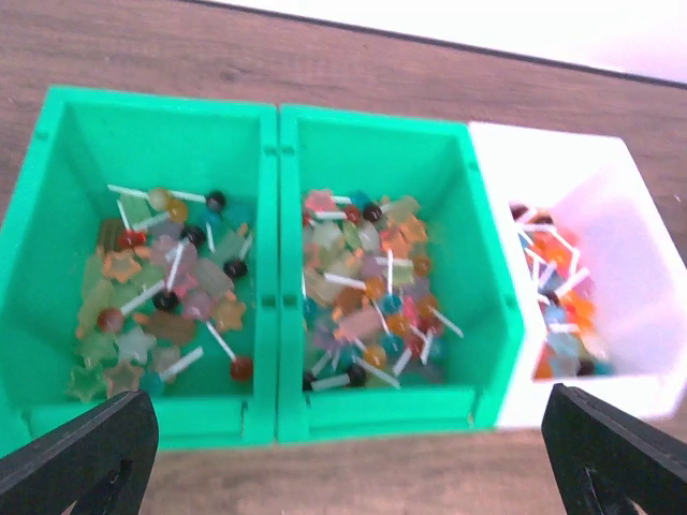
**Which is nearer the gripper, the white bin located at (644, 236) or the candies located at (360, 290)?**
The candies.

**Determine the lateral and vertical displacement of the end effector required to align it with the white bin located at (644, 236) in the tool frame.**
191 mm right, 27 mm down.

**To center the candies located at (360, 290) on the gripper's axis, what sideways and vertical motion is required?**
7 mm right, 60 mm down.

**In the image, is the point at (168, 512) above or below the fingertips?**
Below.

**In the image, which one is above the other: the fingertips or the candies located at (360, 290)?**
The candies located at (360, 290).

